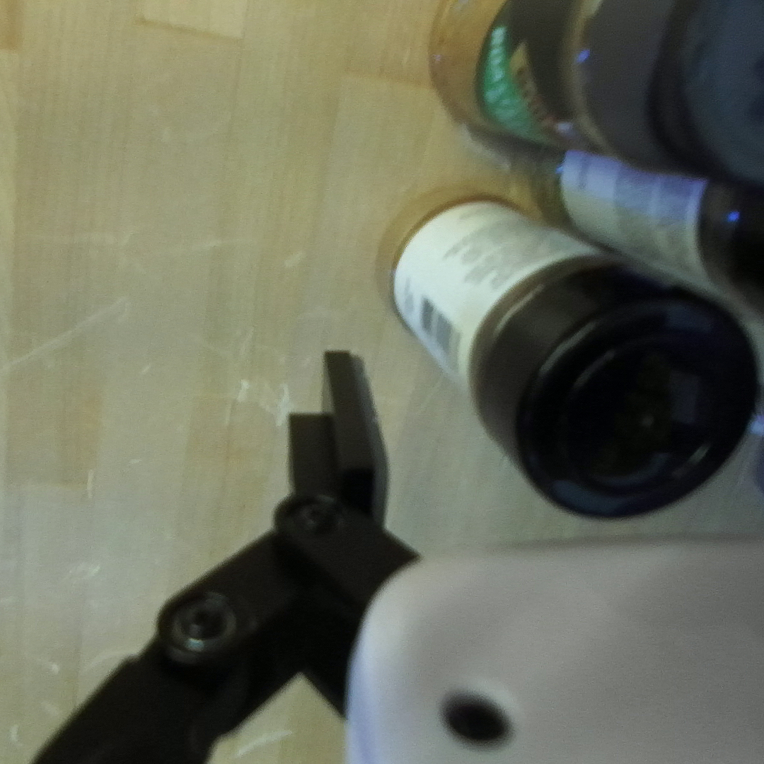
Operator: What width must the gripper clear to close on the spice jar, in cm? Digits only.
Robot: 4.4
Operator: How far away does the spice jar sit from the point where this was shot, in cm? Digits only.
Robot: 12.9
